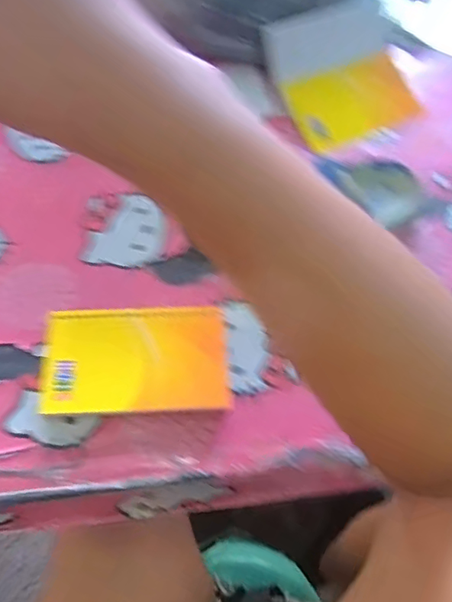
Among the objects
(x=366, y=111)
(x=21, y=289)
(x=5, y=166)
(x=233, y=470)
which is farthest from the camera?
(x=366, y=111)

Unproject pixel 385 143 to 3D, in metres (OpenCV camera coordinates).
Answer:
(0.152, -0.151, 0.512)

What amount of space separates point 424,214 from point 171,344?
0.258 meters

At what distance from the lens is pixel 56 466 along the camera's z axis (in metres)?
0.356

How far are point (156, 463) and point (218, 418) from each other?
0.175 feet

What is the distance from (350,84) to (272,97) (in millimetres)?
80

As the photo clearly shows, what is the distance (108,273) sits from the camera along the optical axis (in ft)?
1.428

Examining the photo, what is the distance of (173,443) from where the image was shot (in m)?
0.363

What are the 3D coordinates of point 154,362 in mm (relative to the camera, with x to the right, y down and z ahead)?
(-52, 45, 381)

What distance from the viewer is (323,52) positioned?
0.536 metres

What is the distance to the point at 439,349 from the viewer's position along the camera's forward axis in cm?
19.7

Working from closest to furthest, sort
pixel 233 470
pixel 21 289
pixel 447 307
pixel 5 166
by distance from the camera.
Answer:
pixel 447 307, pixel 233 470, pixel 21 289, pixel 5 166

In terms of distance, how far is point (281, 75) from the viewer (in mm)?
528

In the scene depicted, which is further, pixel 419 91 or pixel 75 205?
pixel 419 91

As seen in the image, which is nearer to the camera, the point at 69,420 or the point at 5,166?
the point at 69,420

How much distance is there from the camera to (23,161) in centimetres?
48.6

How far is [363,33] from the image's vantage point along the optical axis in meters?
0.548

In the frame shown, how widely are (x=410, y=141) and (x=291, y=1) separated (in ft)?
0.571

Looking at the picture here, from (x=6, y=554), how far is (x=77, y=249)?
37.15 inches

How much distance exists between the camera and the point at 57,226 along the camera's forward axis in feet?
1.489

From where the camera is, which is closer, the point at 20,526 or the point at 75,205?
the point at 20,526

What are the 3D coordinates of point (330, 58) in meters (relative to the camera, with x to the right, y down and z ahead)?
(0.105, -0.244, 0.540)

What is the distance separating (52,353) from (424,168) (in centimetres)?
37.5
